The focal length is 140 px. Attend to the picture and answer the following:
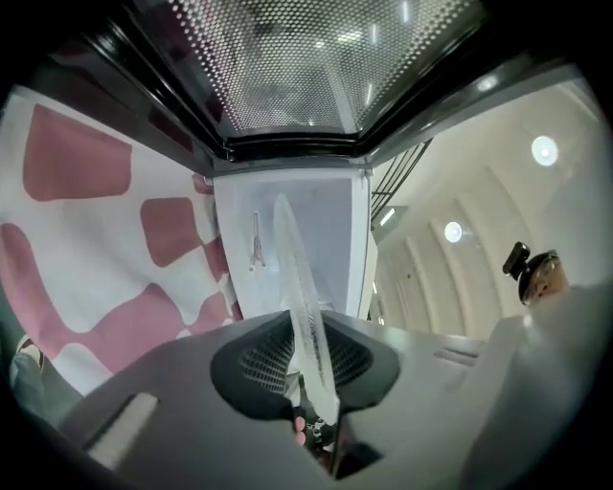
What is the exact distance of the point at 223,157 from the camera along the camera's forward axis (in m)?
0.122

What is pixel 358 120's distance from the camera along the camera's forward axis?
0.105 meters

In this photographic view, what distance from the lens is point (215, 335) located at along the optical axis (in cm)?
6.4

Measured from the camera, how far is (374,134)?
11.5 centimetres

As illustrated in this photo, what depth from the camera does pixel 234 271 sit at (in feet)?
0.738

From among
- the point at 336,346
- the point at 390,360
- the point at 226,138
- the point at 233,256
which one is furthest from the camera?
the point at 233,256

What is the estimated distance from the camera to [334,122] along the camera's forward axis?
11.2cm

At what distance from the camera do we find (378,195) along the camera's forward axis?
3.043 meters

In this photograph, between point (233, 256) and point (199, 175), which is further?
point (233, 256)

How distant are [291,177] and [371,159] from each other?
0.107 metres

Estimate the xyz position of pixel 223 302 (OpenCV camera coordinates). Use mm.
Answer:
(-132, 99, 210)

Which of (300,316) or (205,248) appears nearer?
(300,316)

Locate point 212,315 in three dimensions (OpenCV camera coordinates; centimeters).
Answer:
(-13.7, 10.8, 18.0)

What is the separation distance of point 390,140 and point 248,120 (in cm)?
13.3

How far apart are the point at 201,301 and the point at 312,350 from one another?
167mm

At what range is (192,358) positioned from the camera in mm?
43

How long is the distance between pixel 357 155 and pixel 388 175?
3.202 metres
